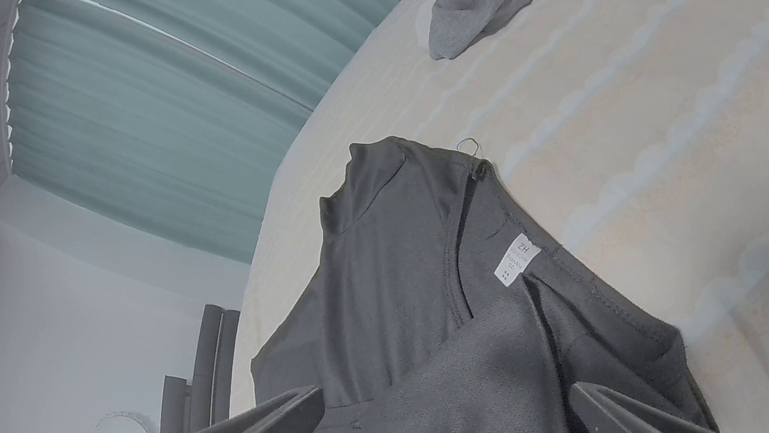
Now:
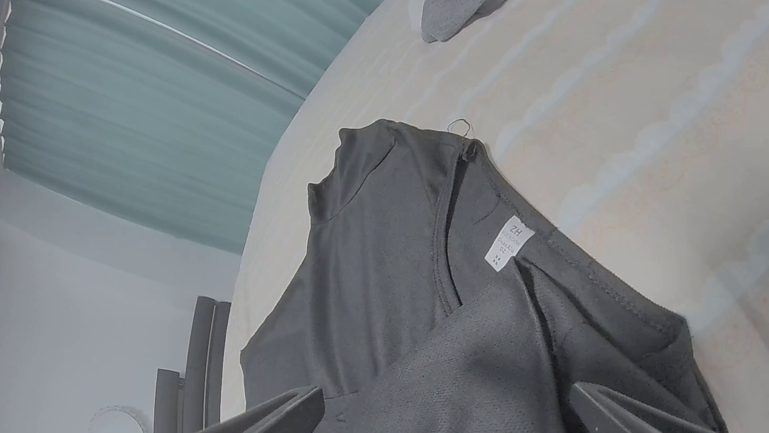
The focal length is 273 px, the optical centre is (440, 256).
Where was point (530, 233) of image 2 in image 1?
[536, 250]
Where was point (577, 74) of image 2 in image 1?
[580, 96]
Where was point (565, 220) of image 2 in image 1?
[569, 238]
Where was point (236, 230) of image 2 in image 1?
[244, 239]
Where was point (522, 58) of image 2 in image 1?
[527, 79]
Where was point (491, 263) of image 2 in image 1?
[500, 278]
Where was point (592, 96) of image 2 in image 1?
[594, 118]
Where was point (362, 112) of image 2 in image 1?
[371, 127]
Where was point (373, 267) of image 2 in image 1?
[386, 281]
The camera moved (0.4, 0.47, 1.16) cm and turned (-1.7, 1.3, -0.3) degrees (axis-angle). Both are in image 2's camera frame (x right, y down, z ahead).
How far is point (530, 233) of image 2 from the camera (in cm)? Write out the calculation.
Match in image 1: (536, 250)
Lens distortion: small
Without the rotation = (536, 250) rotated by (1.7, -1.3, 0.3) degrees = (529, 242)
Parallax in y = 242 − 233 = 9 px, too small to triangulate
Depth by eye ≈ 14.8 cm
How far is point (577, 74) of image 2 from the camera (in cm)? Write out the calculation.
Match in image 1: (580, 96)
Lens distortion: too large to triangulate
Depth by eye ≈ 15.6 cm
